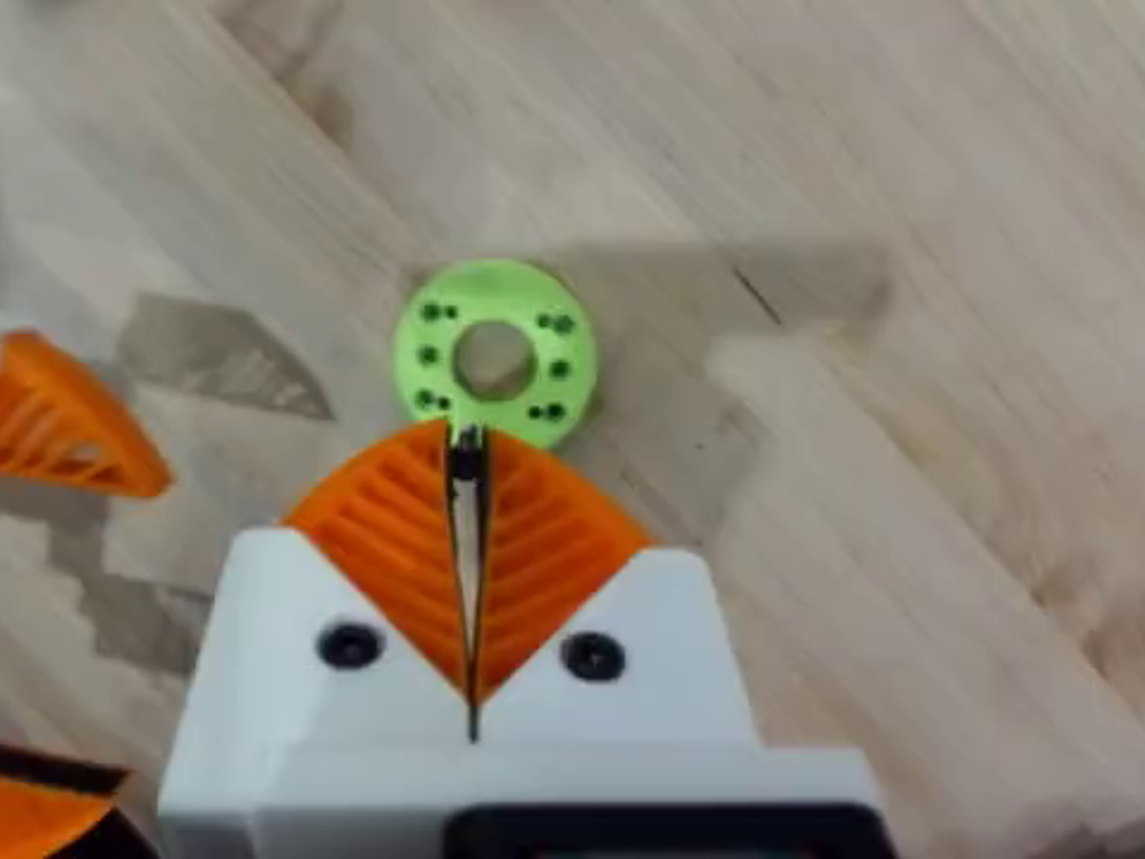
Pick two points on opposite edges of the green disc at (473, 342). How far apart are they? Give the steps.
Physical span ≈ 8.9 cm
Edge pixels: (397, 328), (596, 367)
Apparent span = √((596 − 397)² + (367 − 328)²) = 203 px
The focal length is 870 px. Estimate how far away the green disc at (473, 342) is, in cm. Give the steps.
Depth = focal length × physical span / apparent span = 870 × 8.9 / 203 = 38.1 cm
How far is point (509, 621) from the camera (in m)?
0.130
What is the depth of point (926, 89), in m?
0.371
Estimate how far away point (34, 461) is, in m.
0.240
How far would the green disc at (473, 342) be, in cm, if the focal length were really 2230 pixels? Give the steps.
Depth = focal length × physical span / apparent span = 2230 × 8.9 / 203 = 97.8 cm
